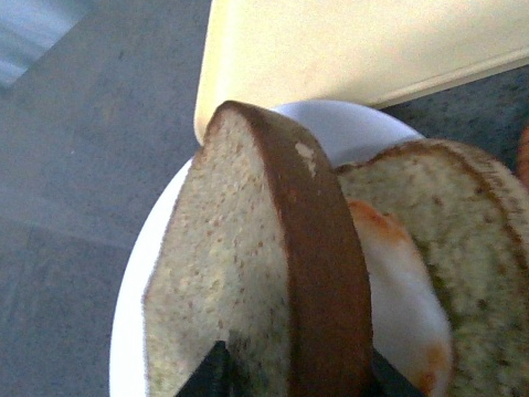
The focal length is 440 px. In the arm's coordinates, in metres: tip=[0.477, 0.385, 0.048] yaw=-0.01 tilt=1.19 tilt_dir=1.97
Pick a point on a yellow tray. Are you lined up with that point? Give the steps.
Yellow tray: at (378, 45)
Spot straight below the gripper: (288, 353)
Offset right in the picture ≈ 0.011 m
Offset up in the picture ≈ 0.156 m
Picture right, in the arm's axes = (cos(yaw), sin(yaw)) = (cos(-0.01), sin(-0.01)) = (1.000, -0.010)
Picture up, in the arm's axes = (-sin(yaw), cos(yaw)) = (0.010, 1.000)
Move = offset right · picture right + offset up · picture up = 0.011 · (1.000, -0.010) + 0.156 · (0.010, 1.000) = (0.013, 0.156) m
New position = tip + move = (0.477, 0.385) + (0.013, 0.156) = (0.490, 0.541) m
Distance to move = √(0.013² + 0.156²) = 0.157 m
Lined up (within 0.02 m)? 0.157 ≥ 0.02, so no
